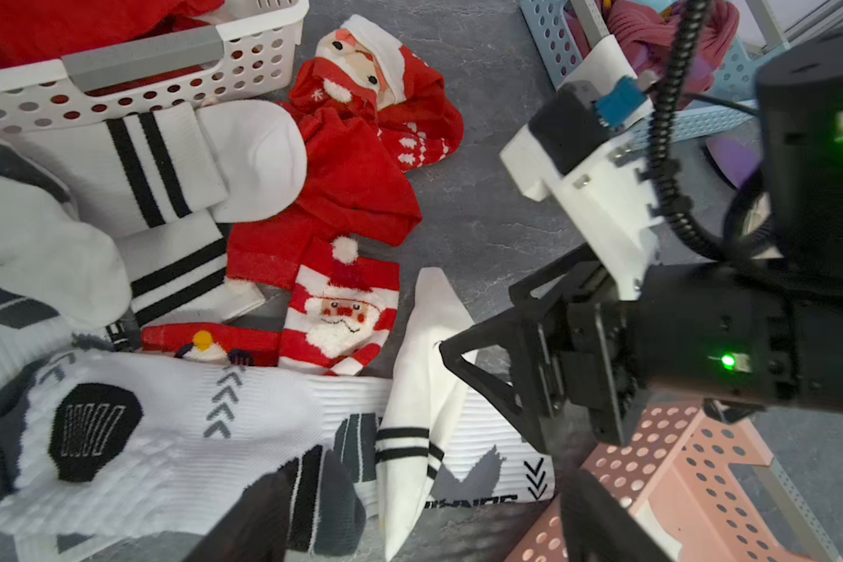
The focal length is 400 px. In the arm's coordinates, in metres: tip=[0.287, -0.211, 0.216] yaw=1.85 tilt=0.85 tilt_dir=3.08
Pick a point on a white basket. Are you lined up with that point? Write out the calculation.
White basket: at (25, 97)
Spot straight below the gripper: (322, 445)
Offset right in the image ≈ -0.172 m
Offset up in the image ≈ 0.169 m
Image right, in the arm's axes = (cos(yaw), sin(yaw)) = (cos(1.85), sin(1.85)) = (-0.276, 0.961)
Image up, in the arm's axes = (-sin(yaw), cos(yaw)) = (-0.961, -0.276)
Move = offset right × image right + offset up × image up = -0.172 × (-0.276, 0.961) + 0.169 × (-0.961, -0.276) = (-0.115, -0.212) m
New position = tip + move = (0.287, -0.211) + (-0.115, -0.212) = (0.172, -0.423) m
Length of the move = √((-0.115)² + (-0.212)²) = 0.241 m
Lined up (within 0.02 m)? 0.241 ≥ 0.02, so no
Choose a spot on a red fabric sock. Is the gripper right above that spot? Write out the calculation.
Red fabric sock: at (194, 341)
Spot straight below the gripper: (322, 445)
Offset right in the image ≈ -0.080 m
Offset up in the image ≈ 0.058 m
Image right, in the arm's axes = (cos(yaw), sin(yaw)) = (cos(1.85), sin(1.85)) = (-0.276, 0.961)
Image up, in the arm's axes = (-sin(yaw), cos(yaw)) = (-0.961, -0.276)
Move = offset right × image right + offset up × image up = -0.080 × (-0.276, 0.961) + 0.058 × (-0.961, -0.276) = (-0.034, -0.093) m
New position = tip + move = (0.287, -0.211) + (-0.034, -0.093) = (0.253, -0.304) m
Length of the move = √((-0.034)² + (-0.093)²) = 0.099 m
Lined up (within 0.02 m)? 0.099 ≥ 0.02, so no
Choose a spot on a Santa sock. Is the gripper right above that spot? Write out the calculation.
Santa sock: at (347, 286)
Spot straight below the gripper: (322, 445)
Offset right in the image ≈ 0.015 m
Offset up in the image ≈ 0.102 m
Image right, in the arm's axes = (cos(yaw), sin(yaw)) = (cos(1.85), sin(1.85)) = (-0.276, 0.961)
Image up, in the arm's axes = (-sin(yaw), cos(yaw)) = (-0.961, -0.276)
Move = offset right × image right + offset up × image up = 0.015 × (-0.276, 0.961) + 0.102 × (-0.961, -0.276) = (-0.102, -0.014) m
New position = tip + move = (0.287, -0.211) + (-0.102, -0.014) = (0.185, -0.225) m
Length of the move = √((-0.102)² + (-0.014)²) = 0.103 m
Lined up (within 0.02 m)? 0.103 ≥ 0.02, so no
